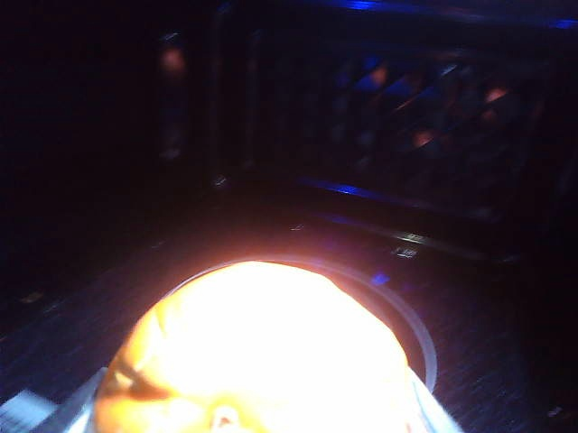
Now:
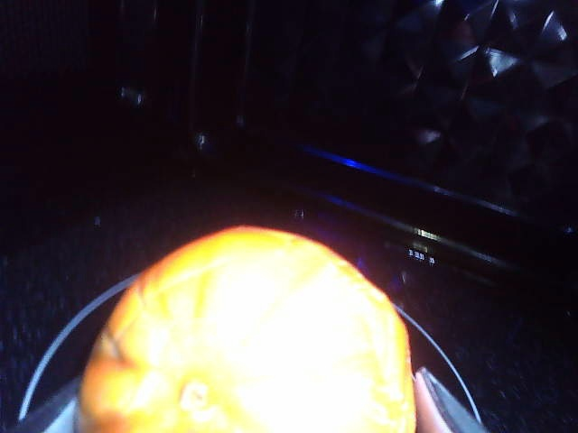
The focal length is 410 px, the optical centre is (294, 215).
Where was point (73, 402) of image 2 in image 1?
on the gripper
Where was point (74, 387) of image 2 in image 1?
on the gripper
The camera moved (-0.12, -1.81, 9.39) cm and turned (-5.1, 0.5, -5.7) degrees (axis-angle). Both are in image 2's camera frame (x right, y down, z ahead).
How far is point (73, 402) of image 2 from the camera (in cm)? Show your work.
Match in image 1: it moves with the camera, so can't triangulate
Depth by eye ≈ 8.3 cm
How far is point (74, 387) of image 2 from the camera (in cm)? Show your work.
Match in image 1: it moves with the camera, so can't triangulate
Depth by eye ≈ 8.6 cm
